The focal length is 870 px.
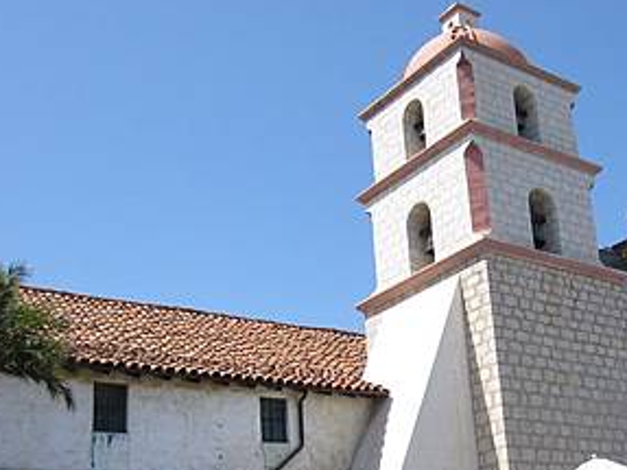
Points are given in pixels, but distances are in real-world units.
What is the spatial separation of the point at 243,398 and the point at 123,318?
175 inches

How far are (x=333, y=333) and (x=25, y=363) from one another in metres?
12.2

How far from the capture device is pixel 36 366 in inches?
631

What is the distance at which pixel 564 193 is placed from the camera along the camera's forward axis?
22.8 meters

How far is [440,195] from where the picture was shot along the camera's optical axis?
871 inches

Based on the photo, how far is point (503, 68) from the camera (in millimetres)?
23302

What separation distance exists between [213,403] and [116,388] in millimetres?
2108

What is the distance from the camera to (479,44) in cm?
2292

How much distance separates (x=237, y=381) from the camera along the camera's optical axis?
19820mm

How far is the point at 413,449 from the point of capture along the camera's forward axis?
19.0 meters

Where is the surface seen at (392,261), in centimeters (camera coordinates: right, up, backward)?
(211, -70, -2344)

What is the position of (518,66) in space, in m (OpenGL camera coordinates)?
(5.52, 4.51, -23.57)

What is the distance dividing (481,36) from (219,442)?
12736 millimetres

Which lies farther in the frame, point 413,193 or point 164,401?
point 413,193

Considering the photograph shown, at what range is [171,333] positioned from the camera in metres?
22.5

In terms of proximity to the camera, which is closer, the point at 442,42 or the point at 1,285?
the point at 1,285

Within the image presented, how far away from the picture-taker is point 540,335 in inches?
799

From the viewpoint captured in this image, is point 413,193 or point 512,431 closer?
point 512,431

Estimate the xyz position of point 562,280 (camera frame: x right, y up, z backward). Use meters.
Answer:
(6.22, -1.11, -21.32)

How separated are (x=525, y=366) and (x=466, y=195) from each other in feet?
14.4

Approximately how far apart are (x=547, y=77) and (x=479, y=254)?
6.58 m

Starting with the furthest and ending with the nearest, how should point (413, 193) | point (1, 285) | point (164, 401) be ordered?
point (413, 193), point (164, 401), point (1, 285)

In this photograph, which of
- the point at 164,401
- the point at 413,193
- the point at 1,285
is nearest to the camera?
the point at 1,285
